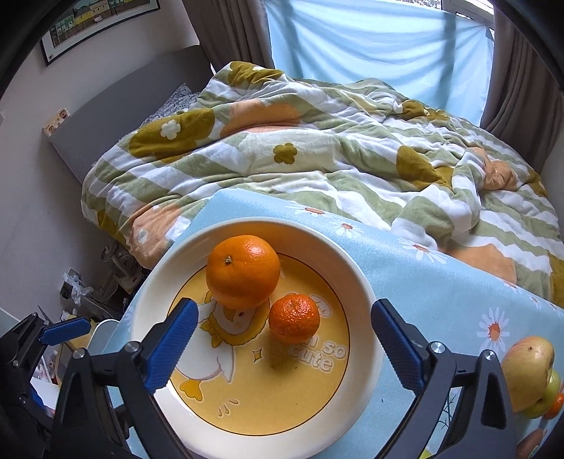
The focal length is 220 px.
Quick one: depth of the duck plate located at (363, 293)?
13.8 cm
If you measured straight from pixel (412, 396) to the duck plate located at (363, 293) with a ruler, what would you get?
10.1 cm
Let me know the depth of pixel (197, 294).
18.6 cm
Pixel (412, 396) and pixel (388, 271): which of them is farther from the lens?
pixel (388, 271)
